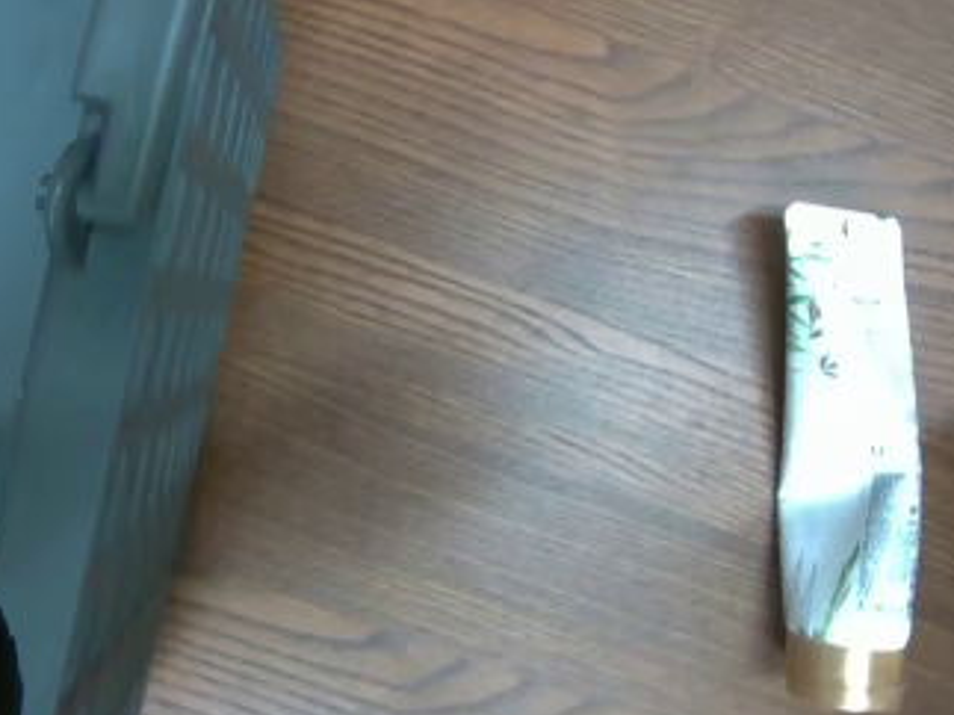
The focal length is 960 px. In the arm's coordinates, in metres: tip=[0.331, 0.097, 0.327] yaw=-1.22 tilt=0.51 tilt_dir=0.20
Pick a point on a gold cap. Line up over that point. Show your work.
Gold cap: pixel (846, 681)
Spot straight below the gripper: (440, 427)
Offset right in the image: about 0.166 m
Offset up in the image: about -0.100 m
Image right, in the arm's axes = (cos(yaw), sin(yaw)) = (cos(-1.22), sin(-1.22)) = (0.344, -0.939)
Image up, in the arm's axes = (-sin(yaw), cos(yaw)) = (0.939, 0.344)
Move = offset right * image right + offset up * image up = 0.166 * (0.344, -0.939) + (-0.100) * (0.939, 0.344) = (-0.037, -0.190) m
New position = tip + move = (0.331, 0.097) + (-0.037, -0.190) = (0.294, -0.093) m
Length of the move = sqrt((-0.037)^2 + (-0.190)^2) = 0.194 m
Lined up to begin with (within 0.02 m)? 0.194 >= 0.02, so no
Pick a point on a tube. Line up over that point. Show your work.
Tube: pixel (852, 447)
Spot straight below the gripper: (440, 427)
Offset right in the image: about 0.172 m
Offset up in the image: about -0.005 m
Image right, in the arm's axes = (cos(yaw), sin(yaw)) = (cos(-1.22), sin(-1.22)) = (0.344, -0.939)
Image up, in the arm's axes = (-sin(yaw), cos(yaw)) = (0.939, 0.344)
Move = offset right * image right + offset up * image up = 0.172 * (0.344, -0.939) + (-0.005) * (0.939, 0.344) = (0.054, -0.163) m
New position = tip + move = (0.331, 0.097) + (0.054, -0.163) = (0.385, -0.066) m
Length of the move = sqrt(0.054^2 + (-0.163)^2) = 0.172 m
Lined up to begin with (within 0.02 m)? 0.172 >= 0.02, so no
